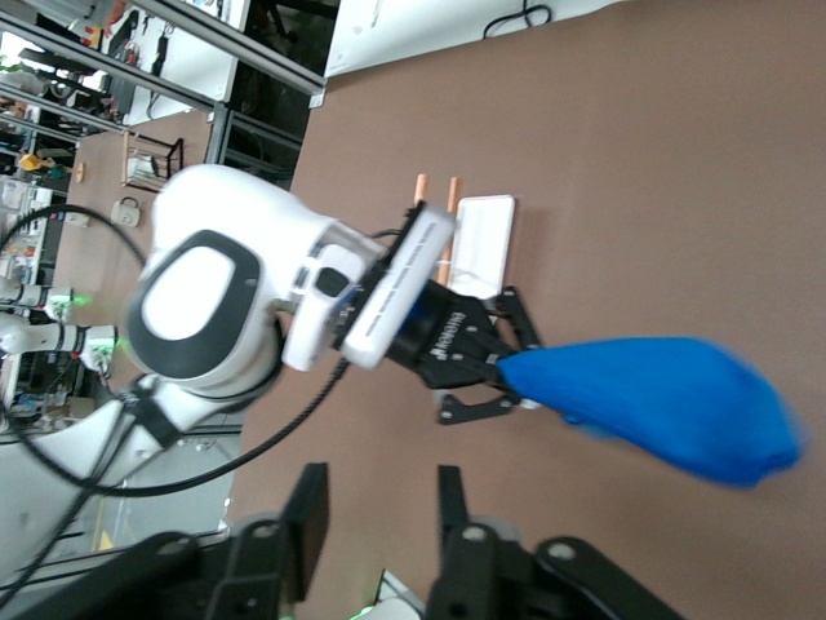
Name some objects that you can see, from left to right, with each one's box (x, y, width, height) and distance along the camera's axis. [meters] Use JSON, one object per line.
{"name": "wooden stick", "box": [414, 173, 14, 31], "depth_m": 0.733}
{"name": "wooden stick", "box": [436, 177, 26, 110], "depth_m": 0.730}
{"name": "white rectangular tray", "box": [448, 195, 67, 105], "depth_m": 0.795}

